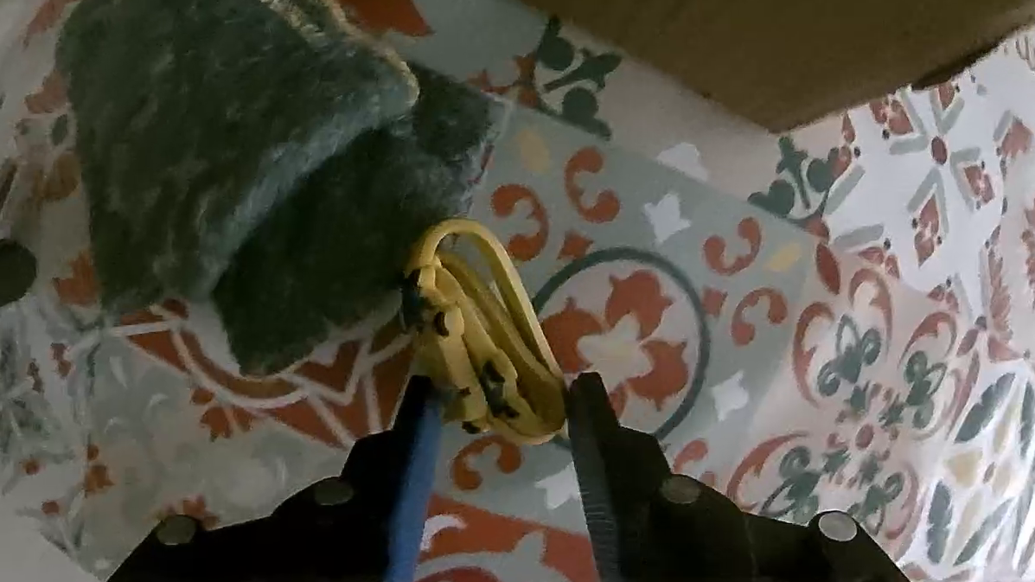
Could you tell me the width of the yellow looped strap (centimeters)? Just the number.

2.7

